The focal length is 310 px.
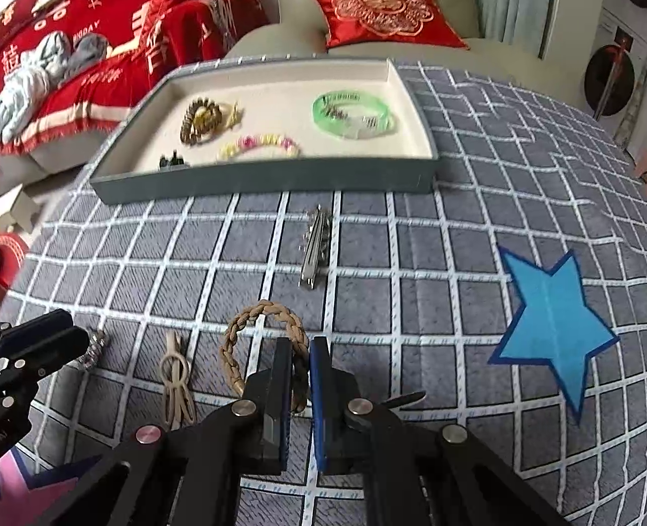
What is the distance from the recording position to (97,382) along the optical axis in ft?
0.497

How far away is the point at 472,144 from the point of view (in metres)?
0.269

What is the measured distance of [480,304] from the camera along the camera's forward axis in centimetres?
17.9

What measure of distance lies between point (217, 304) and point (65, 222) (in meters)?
0.210

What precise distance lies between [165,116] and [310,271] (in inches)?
11.56

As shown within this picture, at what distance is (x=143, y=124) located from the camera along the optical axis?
0.938 ft

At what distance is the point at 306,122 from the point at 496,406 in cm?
28.5

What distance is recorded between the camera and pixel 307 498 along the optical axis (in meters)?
0.122

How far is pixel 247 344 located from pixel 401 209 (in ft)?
0.468

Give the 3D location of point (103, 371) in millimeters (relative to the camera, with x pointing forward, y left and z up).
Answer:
(156, 144, -71)

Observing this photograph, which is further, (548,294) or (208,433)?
(548,294)

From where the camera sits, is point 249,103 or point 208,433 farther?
point 249,103

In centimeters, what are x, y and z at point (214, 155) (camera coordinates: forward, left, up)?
(26.0, 9.9, 10.0)

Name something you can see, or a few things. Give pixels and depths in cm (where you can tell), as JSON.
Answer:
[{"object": "braided tan bracelet", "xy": [264, 344]}, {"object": "grey tray", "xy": [266, 183], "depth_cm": 22.4}, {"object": "beige hair tie", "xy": [175, 379]}, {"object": "silver hair clip", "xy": [315, 246], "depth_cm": 19.9}]

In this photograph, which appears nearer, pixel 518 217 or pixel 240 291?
pixel 240 291

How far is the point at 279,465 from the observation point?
0.060 metres

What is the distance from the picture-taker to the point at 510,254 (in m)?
0.199

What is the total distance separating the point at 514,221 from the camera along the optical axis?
0.706 feet
